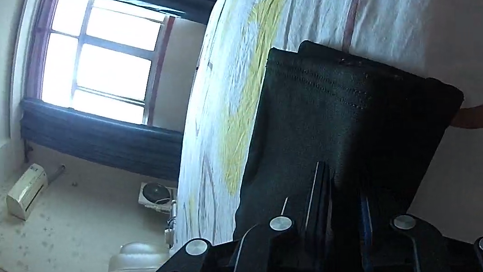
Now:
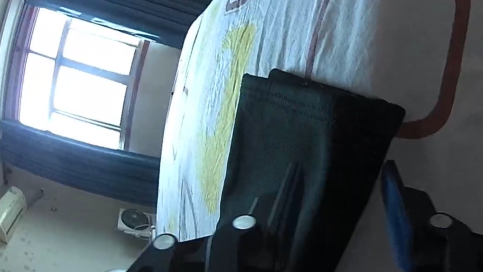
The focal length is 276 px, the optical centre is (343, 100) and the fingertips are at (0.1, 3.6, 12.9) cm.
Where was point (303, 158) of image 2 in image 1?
[337, 145]
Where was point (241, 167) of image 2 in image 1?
[266, 151]
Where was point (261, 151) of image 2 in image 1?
[288, 134]
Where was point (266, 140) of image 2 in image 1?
[294, 122]
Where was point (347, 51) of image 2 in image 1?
[395, 20]
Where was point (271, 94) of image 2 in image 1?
[301, 71]
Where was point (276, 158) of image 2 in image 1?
[305, 143]
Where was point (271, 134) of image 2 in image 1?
[301, 116]
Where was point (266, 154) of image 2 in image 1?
[294, 138]
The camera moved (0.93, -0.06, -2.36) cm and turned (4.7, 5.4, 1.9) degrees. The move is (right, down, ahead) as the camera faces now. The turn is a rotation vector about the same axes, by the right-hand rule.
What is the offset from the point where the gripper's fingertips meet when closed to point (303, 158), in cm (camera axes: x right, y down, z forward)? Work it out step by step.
In image 1: (337, 145)
Lens distortion: too large to triangulate
Depth by eye ≈ 14.4 cm
Right of the camera = (x − centre x) × depth ÷ focal length = (303 − 343) × 14.4 ÷ 276 = -2.1 cm
Down from the camera = (y − centre y) × depth ÷ focal length = (158 − 100) × 14.4 ÷ 276 = 3.0 cm
Offset = (right, down, depth) − fingertips = (-2.1, 3.0, 14.4) − (0.1, 3.6, 12.9) = (-2.2, -0.6, 1.5) cm
Would closing now pinch that exact spot? no
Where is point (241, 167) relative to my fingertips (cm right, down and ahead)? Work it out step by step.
In image 1: (266, 151)
Lens distortion: too large to triangulate
Depth by eye ≈ 20.2 cm
Right of the camera ≈ -8.0 cm
Down from the camera ≈ 5.3 cm
Offset = (right, down, depth) − fingertips = (-8.0, 5.3, 20.2) − (0.1, 3.6, 12.9) = (-8.1, 1.7, 7.3) cm
Would closing now pinch that exact spot? no
